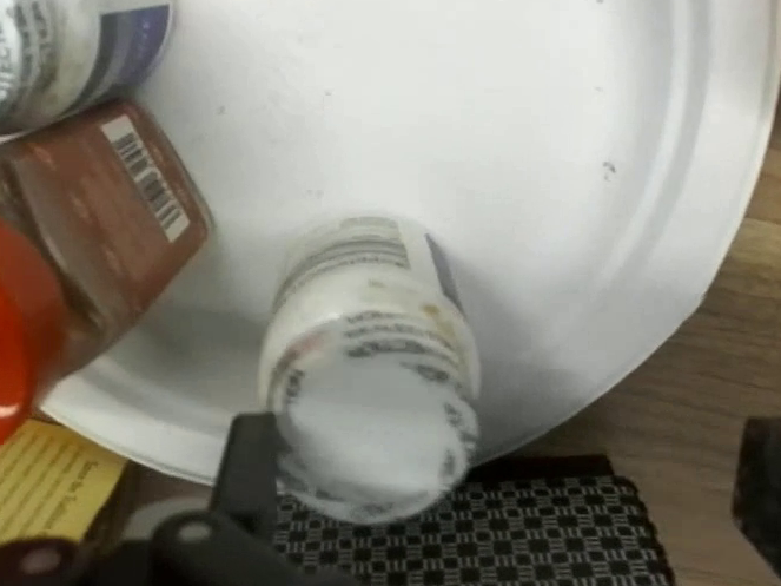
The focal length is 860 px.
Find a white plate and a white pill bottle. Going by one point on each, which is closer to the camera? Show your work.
White plate: at (487, 64), depth ≈ 21.2 cm
White pill bottle: at (366, 355), depth ≈ 14.7 cm
Depths: 14.7 < 21.2
Closer to the camera: white pill bottle
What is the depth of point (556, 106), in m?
0.214
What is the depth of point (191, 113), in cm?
22.4
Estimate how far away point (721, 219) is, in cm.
20.3
